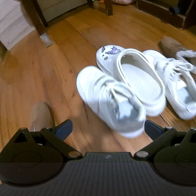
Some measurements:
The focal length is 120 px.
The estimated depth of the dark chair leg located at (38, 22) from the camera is 39 centimeters.
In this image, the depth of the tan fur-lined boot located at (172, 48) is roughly 31 centimeters.
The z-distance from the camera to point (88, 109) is 34 centimeters.
